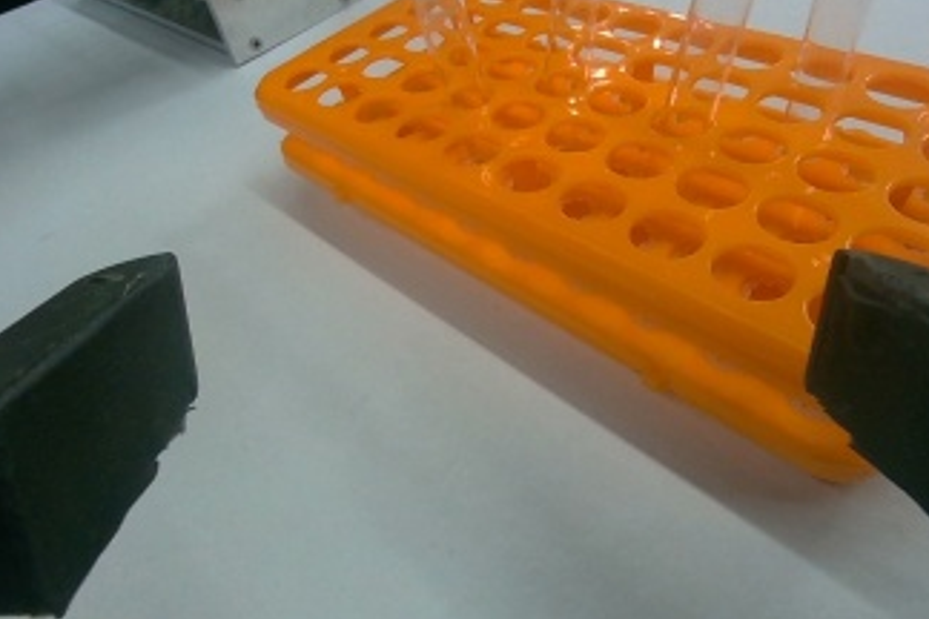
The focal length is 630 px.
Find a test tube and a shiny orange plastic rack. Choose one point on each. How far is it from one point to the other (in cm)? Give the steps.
Test tube: at (832, 30), depth ~ 17.7 cm
Shiny orange plastic rack: at (655, 227), depth ~ 16.4 cm
Offset across the image ~ 8.0 cm
Depth offset = 17.7 - 16.4 = 1.3 cm
Distance = sqrt(offset across the image**2 + depth offset**2) = sqrt(8.0**2 + 1.3**2) = 8.1 cm
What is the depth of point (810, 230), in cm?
15.5
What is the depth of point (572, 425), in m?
0.178
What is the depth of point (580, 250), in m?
0.159
